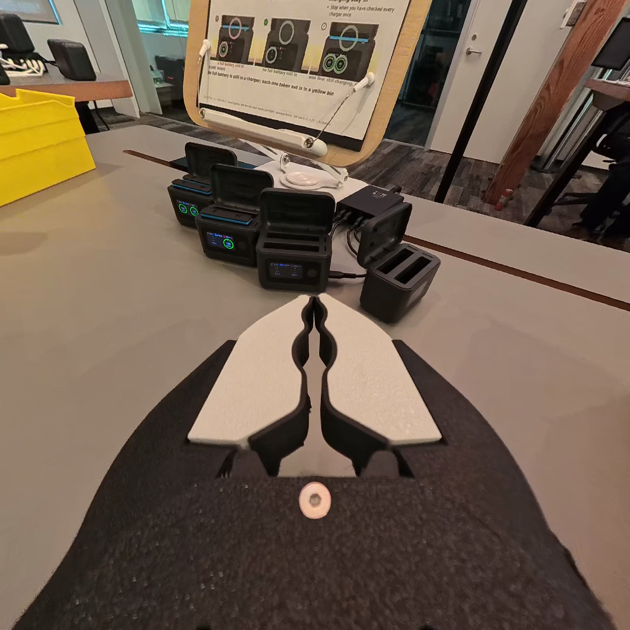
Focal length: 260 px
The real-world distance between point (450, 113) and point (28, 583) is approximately 4191 mm.
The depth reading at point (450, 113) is 3057 mm.
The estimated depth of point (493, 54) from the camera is 1021 mm.
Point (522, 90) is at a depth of 2657 mm.
